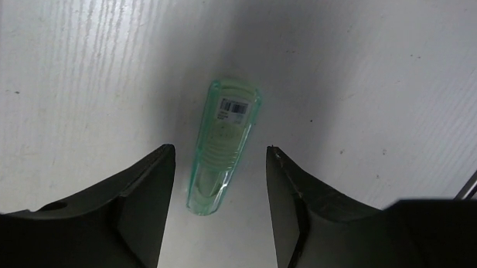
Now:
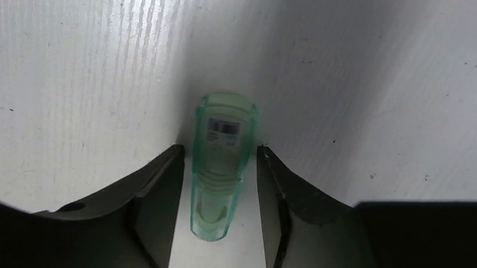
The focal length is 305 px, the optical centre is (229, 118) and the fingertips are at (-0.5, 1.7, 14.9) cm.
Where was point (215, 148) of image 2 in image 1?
[224, 126]
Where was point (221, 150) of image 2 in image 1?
[228, 127]
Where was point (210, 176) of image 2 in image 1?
[214, 151]
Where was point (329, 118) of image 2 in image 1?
[308, 100]
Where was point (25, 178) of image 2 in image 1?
[24, 162]
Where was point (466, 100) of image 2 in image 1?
[412, 86]
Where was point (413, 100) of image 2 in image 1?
[373, 85]
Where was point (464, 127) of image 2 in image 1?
[411, 108]
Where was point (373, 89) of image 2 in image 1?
[342, 75]
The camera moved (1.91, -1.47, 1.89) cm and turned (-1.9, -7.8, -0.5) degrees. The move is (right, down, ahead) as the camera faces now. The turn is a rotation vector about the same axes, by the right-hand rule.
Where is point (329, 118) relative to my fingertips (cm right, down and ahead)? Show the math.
Match in image 1: (308, 100)
Lens distortion: small
Without the rotation = (308, 100) rotated by (1.9, 7.8, 0.5) degrees = (355, 90)
Disparity in y = 90 - 118 = -28 px
Pixels from centre = 90 - 118 = -28 px
Depth = (focal length * move down - pixels from centre * move ahead) / disparity = (305 * (-1.47) - (-28) * 1.89) / (-28) = (-448.35 - (-52.92)) / (-28) = -395.43 / (-28) = 14.1 cm
Right of the camera = (x - centre x) * depth / focal length = (329 - 229) * 14.1 / 305 = 4.6 cm
Down from the camera = (y - centre y) * depth / focal length = (118 - 118) * 14.1 / 305 = 0.0 cm
From the fingertips = (right, down, depth) - fingertips = (4.6, 0.0, 14.1) - (-0.5, 1.7, 14.9) = (5.1, -1.7, -0.8) cm
Between the fingers? no
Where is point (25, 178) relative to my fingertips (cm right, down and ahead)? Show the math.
Match in image 1: (24, 162)
Lens distortion: small
Without the rotation = (24, 162) rotated by (1.9, 7.8, 0.5) degrees = (80, 147)
Disparity in x = 80 - 25 = 55 px
Pixels from centre = 80 - 229 = -149 px
Depth = (focal length * move right - pixels from centre * move ahead) / disparity = (305 * 1.91 - (-149) * 1.89) / 55 = (582.55 - (-281.61)) / 55 = 864.16 / 55 = 15.7 cm
Right of the camera ≈ -10.7 cm
Down from the camera ≈ 3.1 cm
From the fingertips = (right, down, depth) - fingertips = (-10.7, 3.1, 15.7) - (-0.5, 1.7, 14.9) = (-10.2, 1.4, 0.8) cm
Between the fingers? no
